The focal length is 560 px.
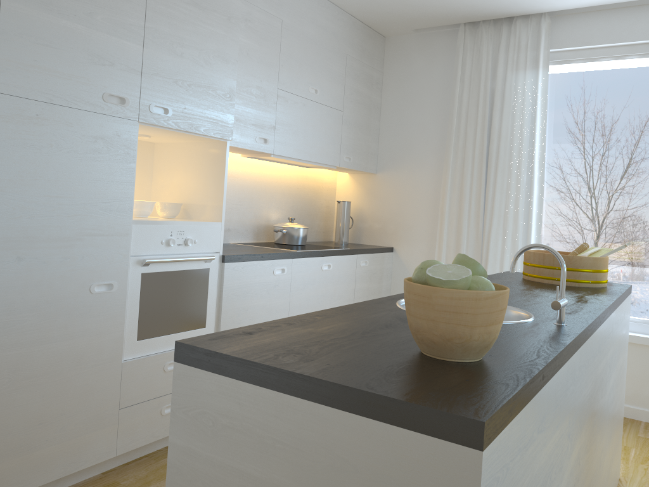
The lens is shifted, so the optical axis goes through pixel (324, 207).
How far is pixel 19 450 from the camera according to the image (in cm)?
206

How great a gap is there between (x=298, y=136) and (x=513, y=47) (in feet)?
5.65

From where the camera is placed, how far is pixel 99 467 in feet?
8.08

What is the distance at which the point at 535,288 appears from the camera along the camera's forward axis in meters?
2.33

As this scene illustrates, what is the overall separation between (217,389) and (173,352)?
1766 mm

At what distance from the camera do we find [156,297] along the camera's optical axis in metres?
2.59

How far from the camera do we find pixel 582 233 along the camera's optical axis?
155 inches

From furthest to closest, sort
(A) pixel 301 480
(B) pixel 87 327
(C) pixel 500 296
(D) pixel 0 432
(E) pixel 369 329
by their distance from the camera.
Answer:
(B) pixel 87 327
(D) pixel 0 432
(E) pixel 369 329
(C) pixel 500 296
(A) pixel 301 480

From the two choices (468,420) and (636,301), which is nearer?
(468,420)

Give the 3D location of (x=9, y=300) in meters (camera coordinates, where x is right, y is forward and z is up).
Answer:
(-1.12, 2.00, -0.33)

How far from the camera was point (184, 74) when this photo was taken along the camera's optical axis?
263cm

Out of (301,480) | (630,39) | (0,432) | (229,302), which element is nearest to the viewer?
(301,480)

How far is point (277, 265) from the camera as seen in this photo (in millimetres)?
3307

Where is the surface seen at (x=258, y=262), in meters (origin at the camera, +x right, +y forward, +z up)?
(-0.37, 3.16, -0.31)

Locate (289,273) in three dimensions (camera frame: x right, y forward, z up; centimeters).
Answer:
(-21, 342, -40)

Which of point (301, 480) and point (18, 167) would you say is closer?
point (301, 480)

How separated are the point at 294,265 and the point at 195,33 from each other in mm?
1480

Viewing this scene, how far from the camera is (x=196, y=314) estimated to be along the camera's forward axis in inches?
110

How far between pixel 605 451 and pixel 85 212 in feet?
7.25

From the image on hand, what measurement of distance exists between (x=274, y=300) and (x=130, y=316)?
1010 millimetres

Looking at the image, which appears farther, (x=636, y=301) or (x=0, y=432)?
(x=636, y=301)

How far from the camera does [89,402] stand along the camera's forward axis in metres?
2.30

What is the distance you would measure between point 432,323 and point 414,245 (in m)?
3.51
